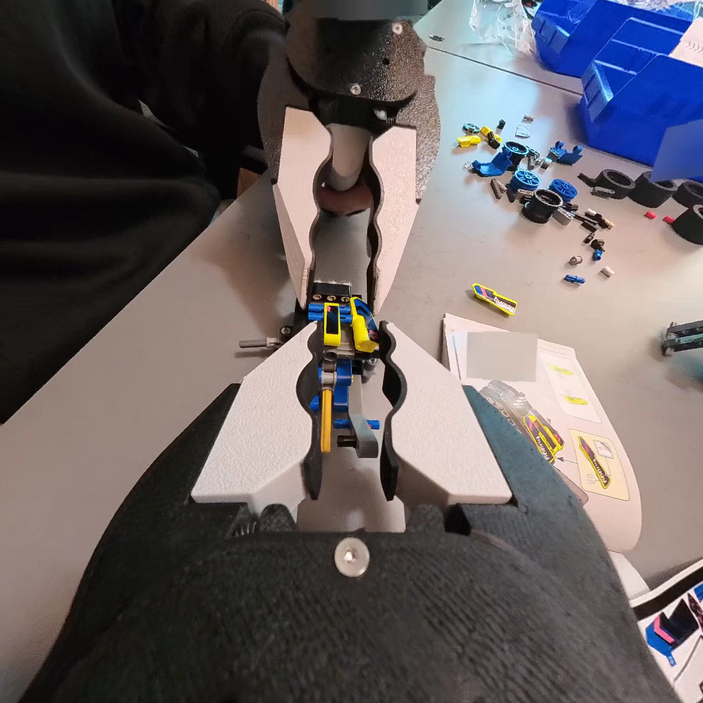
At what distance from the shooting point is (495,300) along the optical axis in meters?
0.235

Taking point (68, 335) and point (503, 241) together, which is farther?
point (503, 241)

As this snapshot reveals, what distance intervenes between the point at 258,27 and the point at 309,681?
14.34 inches

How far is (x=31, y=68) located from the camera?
0.540ft

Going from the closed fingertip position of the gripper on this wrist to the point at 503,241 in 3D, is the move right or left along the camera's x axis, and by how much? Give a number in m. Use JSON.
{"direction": "right", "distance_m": 0.149}

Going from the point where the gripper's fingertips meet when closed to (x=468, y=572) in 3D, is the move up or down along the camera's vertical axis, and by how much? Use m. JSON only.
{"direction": "down", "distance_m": 0.050}

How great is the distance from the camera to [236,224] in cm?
24.6

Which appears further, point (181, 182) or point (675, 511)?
point (181, 182)

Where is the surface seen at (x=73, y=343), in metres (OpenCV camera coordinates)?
(-0.176, -0.005, 0.187)

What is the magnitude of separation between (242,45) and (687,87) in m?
0.512

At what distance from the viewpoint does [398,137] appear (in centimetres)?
16.1

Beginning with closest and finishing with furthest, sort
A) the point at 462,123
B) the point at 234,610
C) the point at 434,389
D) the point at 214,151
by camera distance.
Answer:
the point at 234,610, the point at 434,389, the point at 214,151, the point at 462,123

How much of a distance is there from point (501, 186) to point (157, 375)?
381 mm

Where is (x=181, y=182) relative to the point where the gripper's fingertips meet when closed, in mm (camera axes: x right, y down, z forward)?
(-151, -136, 110)

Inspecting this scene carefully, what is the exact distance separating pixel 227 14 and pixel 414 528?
0.369 meters

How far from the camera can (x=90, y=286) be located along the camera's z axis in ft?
0.668

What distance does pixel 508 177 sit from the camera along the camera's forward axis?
35.6 centimetres

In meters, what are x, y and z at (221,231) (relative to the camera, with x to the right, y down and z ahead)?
(-0.105, -0.097, 0.239)

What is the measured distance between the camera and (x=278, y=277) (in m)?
0.224

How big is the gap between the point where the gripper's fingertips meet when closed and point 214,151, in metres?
0.292

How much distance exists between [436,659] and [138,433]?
16.8 centimetres

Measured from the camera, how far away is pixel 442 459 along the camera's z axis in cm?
7.0

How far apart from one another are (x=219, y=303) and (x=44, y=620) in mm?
167

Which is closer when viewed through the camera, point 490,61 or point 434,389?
point 434,389

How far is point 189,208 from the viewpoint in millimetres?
260

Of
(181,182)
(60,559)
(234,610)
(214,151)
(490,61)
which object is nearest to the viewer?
(234,610)

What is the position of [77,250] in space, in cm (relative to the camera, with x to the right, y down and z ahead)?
(-18.5, -6.8, 19.9)
